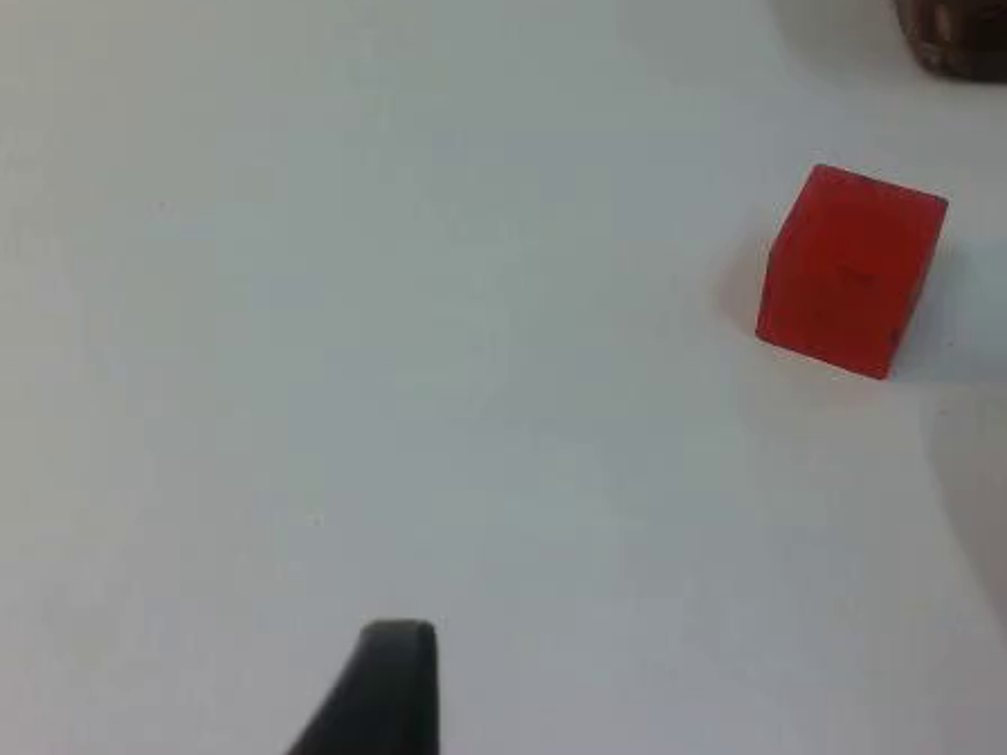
For the red cube at (848,268), the width is 2.1 inches.
The red cube at (848,268) lies at roughly 18.5 inches from the camera.
